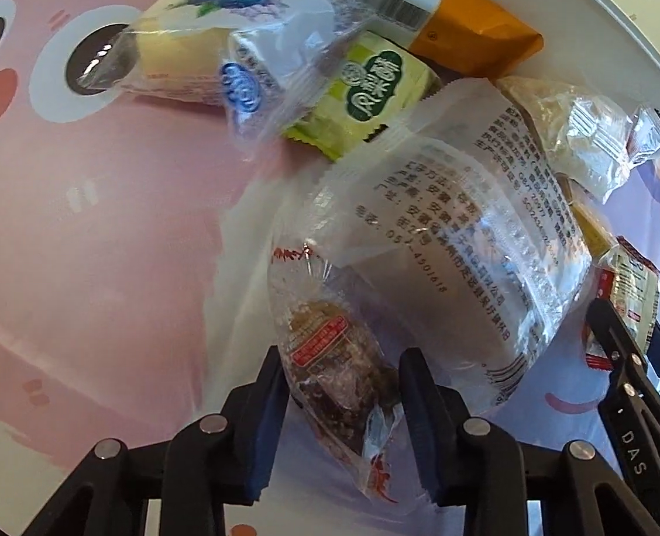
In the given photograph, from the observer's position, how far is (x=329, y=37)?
11.1 cm

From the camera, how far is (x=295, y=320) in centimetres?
10.6

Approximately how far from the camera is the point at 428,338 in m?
0.11

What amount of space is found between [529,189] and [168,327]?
14.1cm

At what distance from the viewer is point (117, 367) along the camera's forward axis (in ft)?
0.41

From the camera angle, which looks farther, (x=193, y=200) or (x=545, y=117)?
(x=193, y=200)

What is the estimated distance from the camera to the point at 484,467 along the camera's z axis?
0.200ft

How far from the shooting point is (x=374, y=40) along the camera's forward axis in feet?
0.42

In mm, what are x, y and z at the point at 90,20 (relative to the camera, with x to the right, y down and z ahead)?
(-122, -124, 119)

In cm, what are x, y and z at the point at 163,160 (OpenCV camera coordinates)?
(-6.7, -4.3, 12.9)

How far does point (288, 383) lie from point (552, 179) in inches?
4.57

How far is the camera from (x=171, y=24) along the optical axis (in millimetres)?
89

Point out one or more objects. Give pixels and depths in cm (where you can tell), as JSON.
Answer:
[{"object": "green packet", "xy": [375, 94], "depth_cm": 12.9}, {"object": "blueberry cake packet", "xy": [224, 40], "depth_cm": 8.6}, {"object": "orange-ended packet", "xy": [459, 18], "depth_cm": 10.7}, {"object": "large clear printed bag", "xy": [459, 234]}]

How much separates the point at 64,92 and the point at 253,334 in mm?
143

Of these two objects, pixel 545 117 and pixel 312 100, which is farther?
pixel 312 100

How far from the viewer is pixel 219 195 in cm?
13.3

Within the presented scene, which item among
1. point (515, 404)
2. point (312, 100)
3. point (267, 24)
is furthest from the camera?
point (515, 404)

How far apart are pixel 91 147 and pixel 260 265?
9.1 cm
